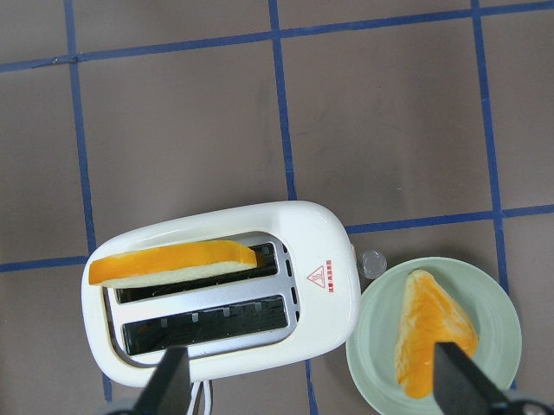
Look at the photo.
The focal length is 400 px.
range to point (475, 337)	44 centimetres
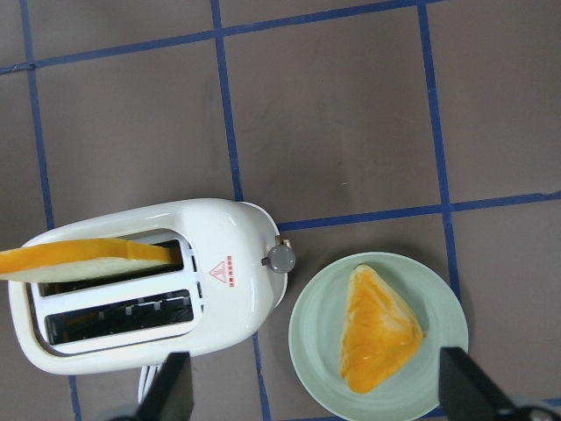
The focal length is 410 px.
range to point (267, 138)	48 centimetres
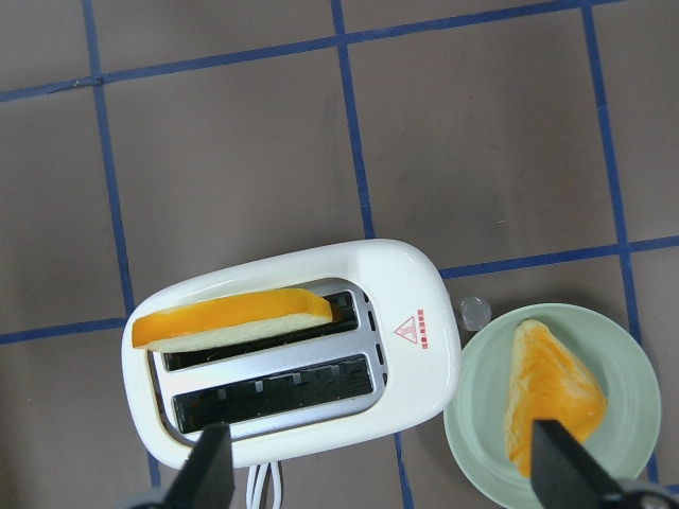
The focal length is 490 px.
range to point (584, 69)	47 centimetres
